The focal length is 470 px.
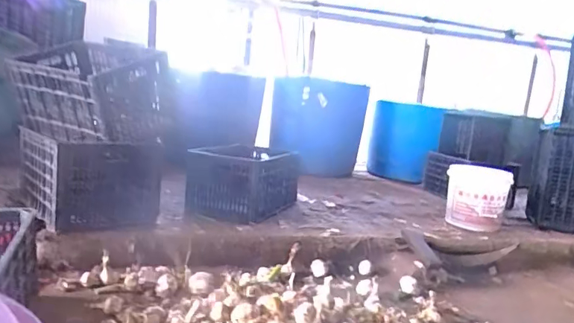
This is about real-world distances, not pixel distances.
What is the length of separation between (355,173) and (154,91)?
1574mm

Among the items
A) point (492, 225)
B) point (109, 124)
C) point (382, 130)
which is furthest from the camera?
point (382, 130)

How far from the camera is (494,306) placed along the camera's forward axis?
1377 mm

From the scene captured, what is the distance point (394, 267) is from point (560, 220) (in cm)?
90.2

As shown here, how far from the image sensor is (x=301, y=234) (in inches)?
61.19

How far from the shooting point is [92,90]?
4.345 ft

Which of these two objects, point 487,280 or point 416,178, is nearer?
point 487,280

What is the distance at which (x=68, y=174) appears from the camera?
145.4 centimetres

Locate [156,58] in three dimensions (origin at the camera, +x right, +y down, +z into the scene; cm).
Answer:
(-42.5, -33.5, 152.5)

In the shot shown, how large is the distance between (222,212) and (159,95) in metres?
0.486

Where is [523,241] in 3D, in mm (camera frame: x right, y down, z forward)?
(865, 293, 1716)

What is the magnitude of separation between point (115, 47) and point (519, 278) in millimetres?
1640

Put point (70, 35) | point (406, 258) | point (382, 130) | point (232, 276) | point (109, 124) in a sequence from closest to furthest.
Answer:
point (232, 276)
point (109, 124)
point (406, 258)
point (70, 35)
point (382, 130)

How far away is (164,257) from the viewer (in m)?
1.404

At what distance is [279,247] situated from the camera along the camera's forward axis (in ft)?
4.881

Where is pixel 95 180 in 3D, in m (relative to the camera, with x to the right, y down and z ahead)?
(-0.604, 0.060, 1.477)

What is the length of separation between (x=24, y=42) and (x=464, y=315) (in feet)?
6.542

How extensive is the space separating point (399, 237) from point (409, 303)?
314 mm

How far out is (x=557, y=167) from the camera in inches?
75.34

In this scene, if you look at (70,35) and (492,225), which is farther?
(70,35)

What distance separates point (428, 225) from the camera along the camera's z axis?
5.819ft

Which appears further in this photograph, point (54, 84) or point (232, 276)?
point (54, 84)

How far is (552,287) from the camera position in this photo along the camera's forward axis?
159.1cm
